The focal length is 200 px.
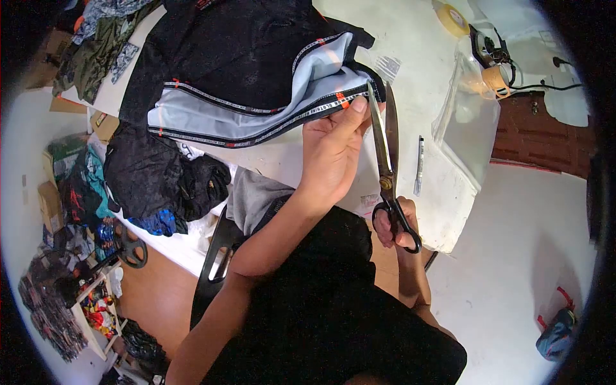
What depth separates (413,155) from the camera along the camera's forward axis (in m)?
0.391

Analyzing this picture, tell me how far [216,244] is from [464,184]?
2.452 feet

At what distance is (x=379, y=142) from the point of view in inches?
7.24

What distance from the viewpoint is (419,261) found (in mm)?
309

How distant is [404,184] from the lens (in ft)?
1.320

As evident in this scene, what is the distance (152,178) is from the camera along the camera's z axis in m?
0.887

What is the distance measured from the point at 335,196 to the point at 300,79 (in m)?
0.143

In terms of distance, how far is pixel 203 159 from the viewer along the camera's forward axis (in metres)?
0.976

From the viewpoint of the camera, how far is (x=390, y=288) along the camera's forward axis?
37.9cm

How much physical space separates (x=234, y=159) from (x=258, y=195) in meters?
0.095

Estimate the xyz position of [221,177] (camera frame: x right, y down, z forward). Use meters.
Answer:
(-0.435, -0.117, 1.014)

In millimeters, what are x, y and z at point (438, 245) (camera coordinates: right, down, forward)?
(395, 134, 456)

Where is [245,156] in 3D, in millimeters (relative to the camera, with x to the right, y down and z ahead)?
(-107, -83, 364)

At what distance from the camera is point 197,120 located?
323mm

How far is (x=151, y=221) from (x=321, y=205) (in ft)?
3.892

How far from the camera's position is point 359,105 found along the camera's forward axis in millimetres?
166
